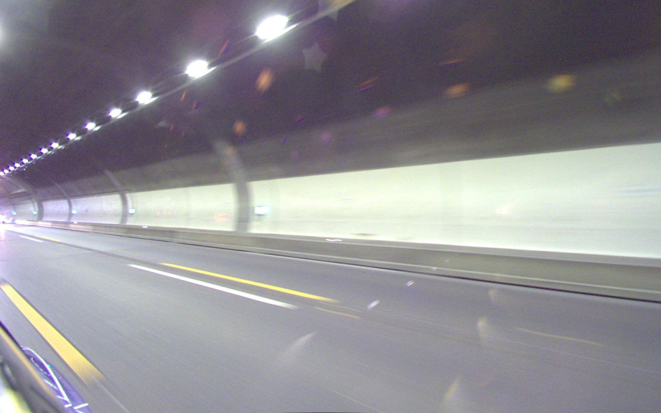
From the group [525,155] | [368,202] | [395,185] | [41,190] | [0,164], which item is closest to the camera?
[525,155]

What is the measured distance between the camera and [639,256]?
9076 millimetres

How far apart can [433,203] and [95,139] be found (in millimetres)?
24745

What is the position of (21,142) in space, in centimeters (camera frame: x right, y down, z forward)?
(-2685, -538, 3031)

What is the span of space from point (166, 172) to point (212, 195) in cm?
517

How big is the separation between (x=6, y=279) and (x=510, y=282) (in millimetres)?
12056

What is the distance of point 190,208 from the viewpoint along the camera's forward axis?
82.7 feet

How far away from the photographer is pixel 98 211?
128ft

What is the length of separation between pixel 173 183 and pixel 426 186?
773 inches

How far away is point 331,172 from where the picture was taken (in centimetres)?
1573

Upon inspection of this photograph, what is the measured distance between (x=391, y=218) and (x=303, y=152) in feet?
17.0

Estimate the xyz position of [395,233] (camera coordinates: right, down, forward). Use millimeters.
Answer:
(2849, 1121, 13965)

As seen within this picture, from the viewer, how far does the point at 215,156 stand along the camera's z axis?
20.2 meters

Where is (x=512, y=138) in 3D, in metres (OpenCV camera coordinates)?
(5.82, -2.04, 10.70)

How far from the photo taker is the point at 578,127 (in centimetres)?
955

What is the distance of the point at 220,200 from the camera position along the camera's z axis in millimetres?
22366

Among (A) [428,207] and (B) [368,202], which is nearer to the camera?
(A) [428,207]

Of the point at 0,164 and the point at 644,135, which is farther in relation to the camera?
the point at 0,164

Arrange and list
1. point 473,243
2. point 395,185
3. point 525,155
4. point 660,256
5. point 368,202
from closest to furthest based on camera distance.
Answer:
point 660,256
point 525,155
point 473,243
point 395,185
point 368,202

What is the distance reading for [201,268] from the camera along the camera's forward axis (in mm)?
10762

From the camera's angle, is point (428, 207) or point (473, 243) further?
point (428, 207)

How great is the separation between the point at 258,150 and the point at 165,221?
14.5 metres

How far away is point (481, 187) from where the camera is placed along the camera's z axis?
1176 cm
